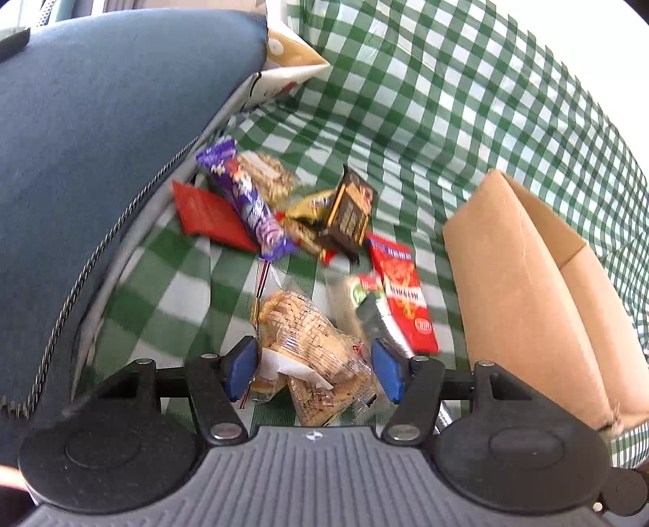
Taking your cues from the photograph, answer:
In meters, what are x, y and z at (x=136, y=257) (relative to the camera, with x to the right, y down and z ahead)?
(-0.137, -0.010, 0.202)

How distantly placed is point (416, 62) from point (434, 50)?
0.214 feet

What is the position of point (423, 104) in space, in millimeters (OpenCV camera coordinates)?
(198, -307, 473)

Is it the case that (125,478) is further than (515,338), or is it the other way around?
(515,338)

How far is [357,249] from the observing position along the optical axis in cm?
31.2

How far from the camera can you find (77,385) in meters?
0.13

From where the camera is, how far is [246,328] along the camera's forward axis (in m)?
0.23

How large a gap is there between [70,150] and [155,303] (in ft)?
0.39

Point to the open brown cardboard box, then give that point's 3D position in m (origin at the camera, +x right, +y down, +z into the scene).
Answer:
(523, 291), at (0.197, 0.020, 0.238)

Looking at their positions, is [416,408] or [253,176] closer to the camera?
[416,408]

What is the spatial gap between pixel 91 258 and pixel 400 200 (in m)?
0.40

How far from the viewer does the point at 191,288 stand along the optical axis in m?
0.21

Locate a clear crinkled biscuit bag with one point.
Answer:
(312, 349)

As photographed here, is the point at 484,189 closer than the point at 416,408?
No

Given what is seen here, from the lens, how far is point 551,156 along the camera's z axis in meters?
0.52

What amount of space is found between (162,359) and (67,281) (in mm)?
80

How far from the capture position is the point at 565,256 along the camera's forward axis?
42.1 cm

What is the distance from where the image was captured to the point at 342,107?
0.50 m

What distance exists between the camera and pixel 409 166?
1.812 feet
